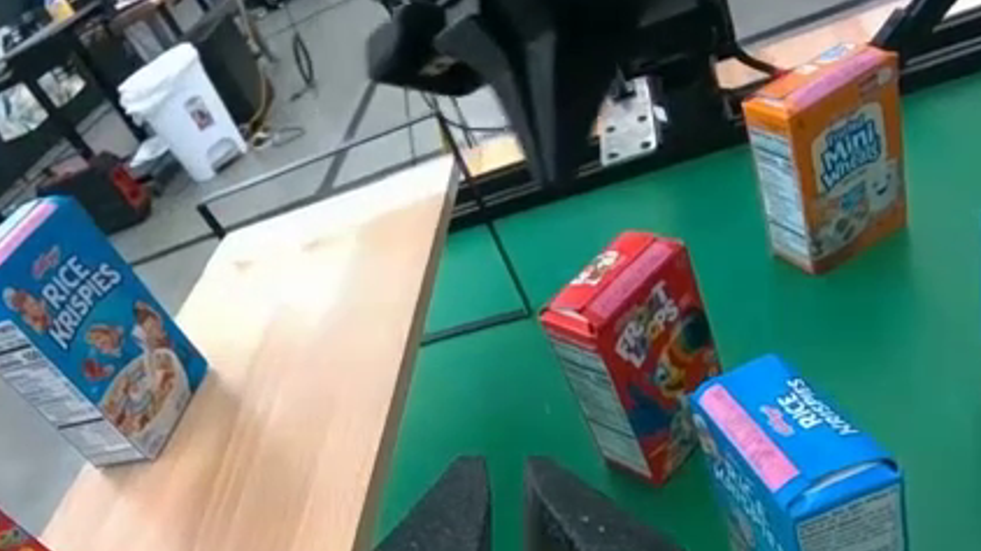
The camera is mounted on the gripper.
If you stretched a string from the orange cereal box at pixel [826, 112] straight to the blue cereal box at pixel [45, 301], how long would it be, in inches? A rough figure will do.
17 inches
open gripper how much for the orange cereal box at pixel [826, 112], in inches? A rough figure will do.
3 inches
How much does the orange cereal box at pixel [826, 112] measure along its longest side, in inches? A rough figure will do.
5 inches
Which one is deeper in the image, the orange cereal box at pixel [826, 112] or the blue cereal box at pixel [45, 301]?
the orange cereal box
